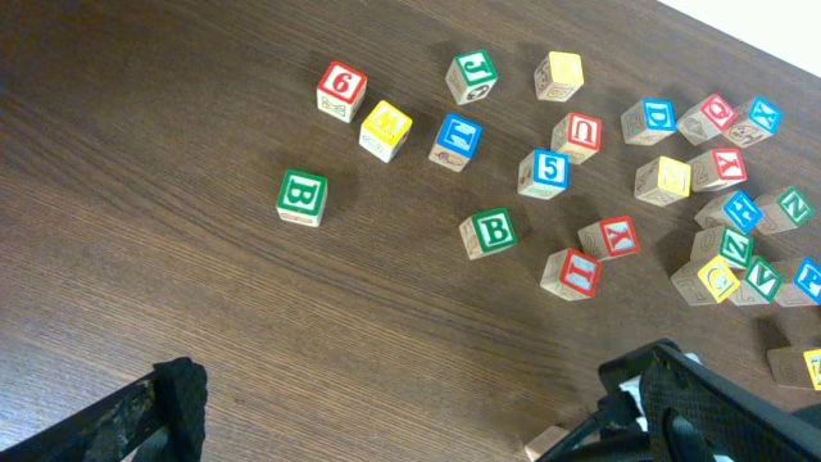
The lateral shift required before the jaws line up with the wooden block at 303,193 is 7.7 centimetres left.
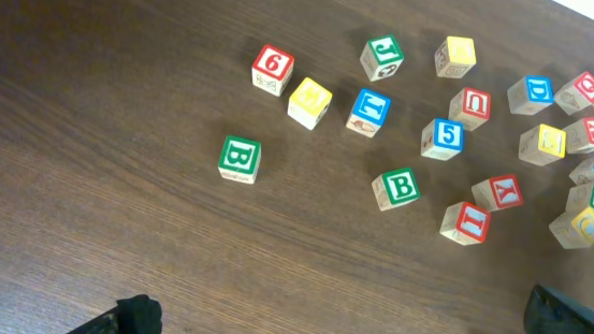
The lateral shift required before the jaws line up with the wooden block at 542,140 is 21.8 centimetres right.
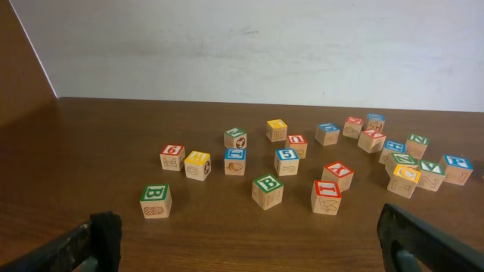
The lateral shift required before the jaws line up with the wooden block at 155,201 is 10.4 centimetres left.
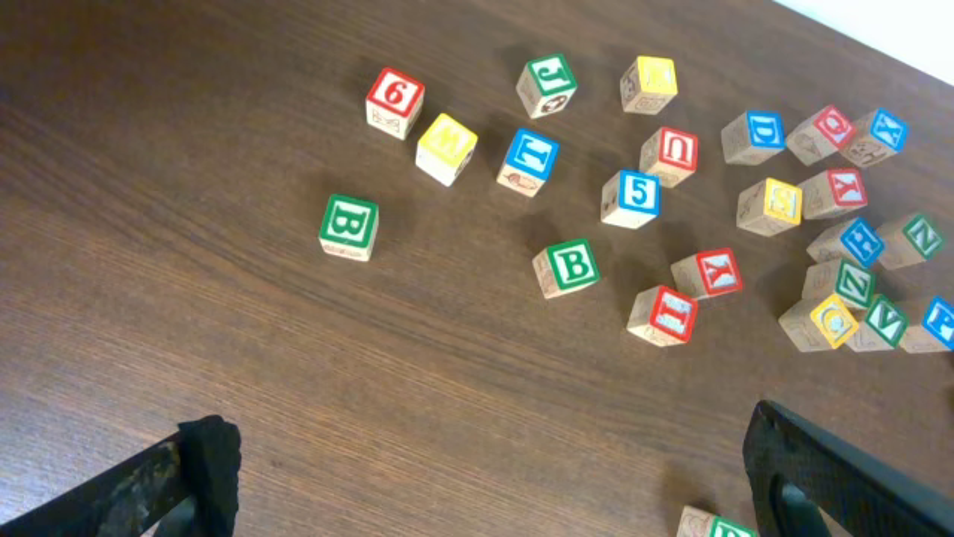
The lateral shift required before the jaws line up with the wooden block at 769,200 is 21.7 centimetres right.
